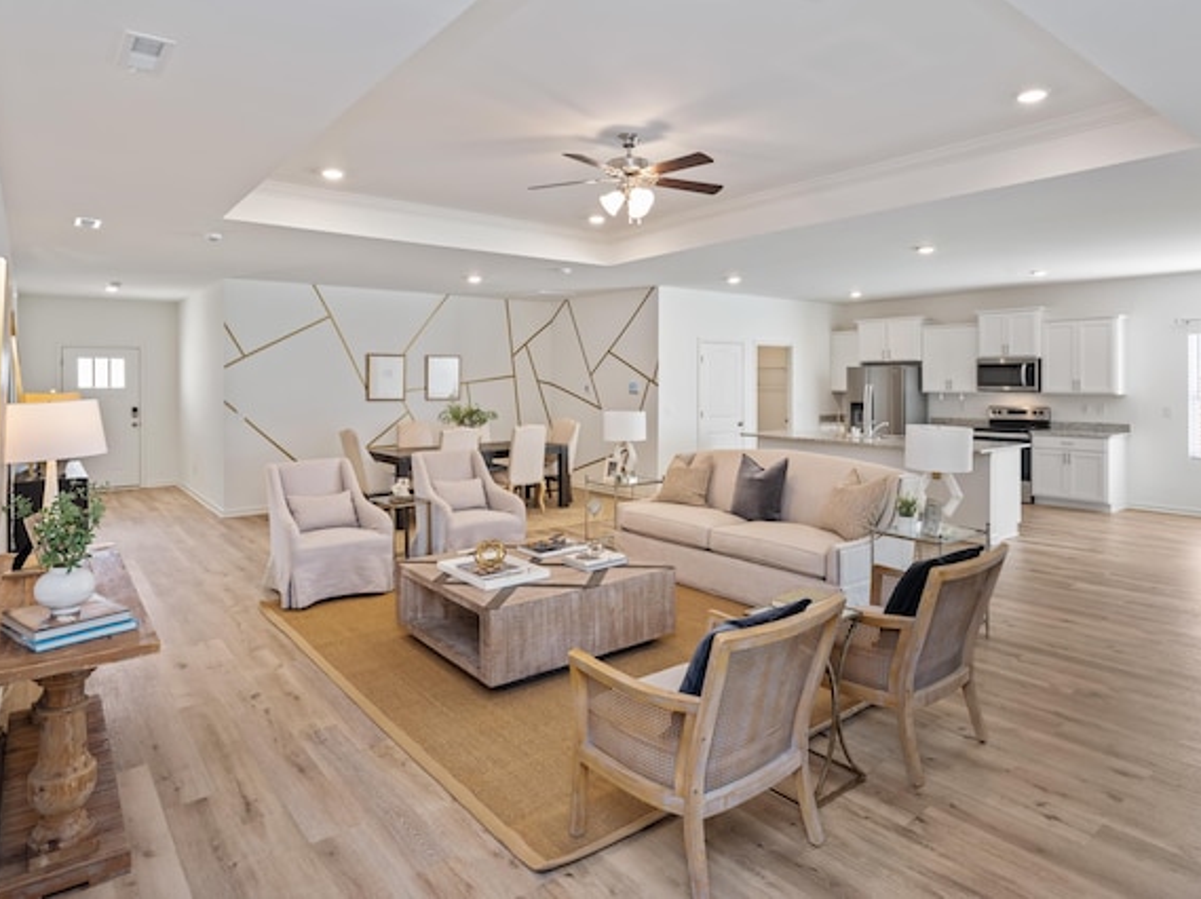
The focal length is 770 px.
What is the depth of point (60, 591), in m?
2.311
